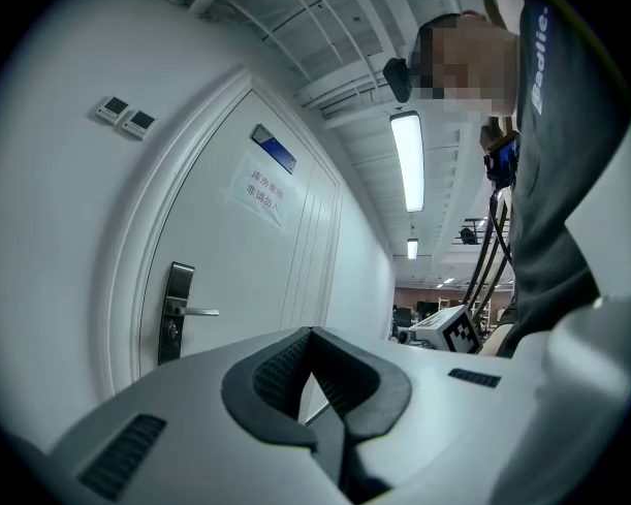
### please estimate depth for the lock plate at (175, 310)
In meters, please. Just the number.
0.32

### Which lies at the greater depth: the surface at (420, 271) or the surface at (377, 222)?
surface at (420, 271)

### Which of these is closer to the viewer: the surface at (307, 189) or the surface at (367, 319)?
surface at (307, 189)

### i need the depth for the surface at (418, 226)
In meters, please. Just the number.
2.52

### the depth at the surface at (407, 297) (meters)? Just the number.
4.19

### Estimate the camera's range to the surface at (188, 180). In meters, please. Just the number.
0.39

